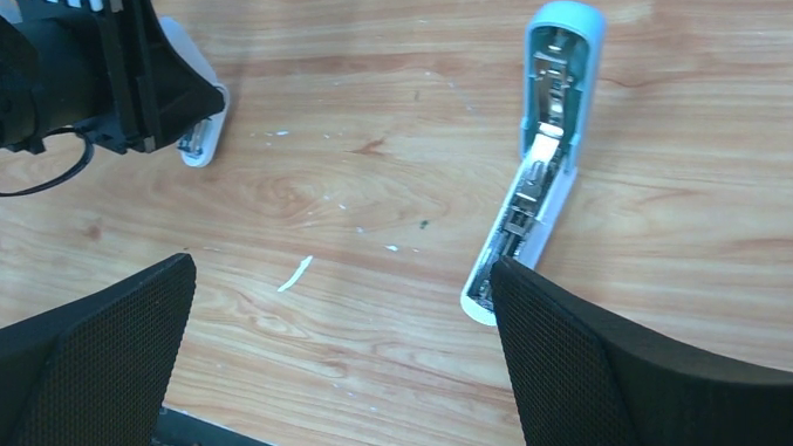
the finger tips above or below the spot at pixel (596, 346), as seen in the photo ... above
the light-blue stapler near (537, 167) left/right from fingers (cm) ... right by 9.6
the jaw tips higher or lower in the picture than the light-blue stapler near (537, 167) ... lower
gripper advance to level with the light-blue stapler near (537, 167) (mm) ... 98
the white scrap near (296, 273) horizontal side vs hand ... left
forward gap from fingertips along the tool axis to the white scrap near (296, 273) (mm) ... 103
